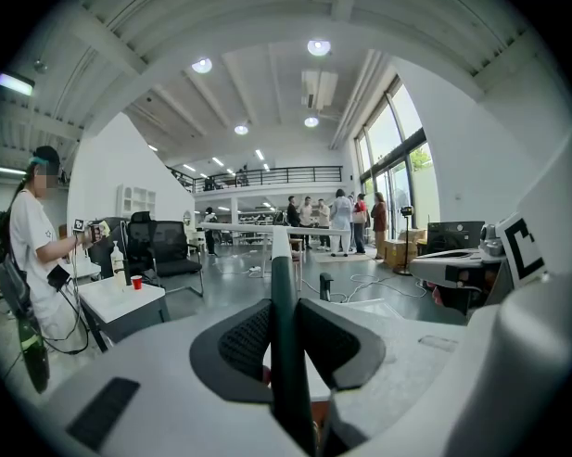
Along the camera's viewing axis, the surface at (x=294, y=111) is 4.94 metres out.
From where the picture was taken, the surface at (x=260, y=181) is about 6.29 metres away.
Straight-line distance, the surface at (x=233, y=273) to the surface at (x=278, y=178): 4.92 metres.
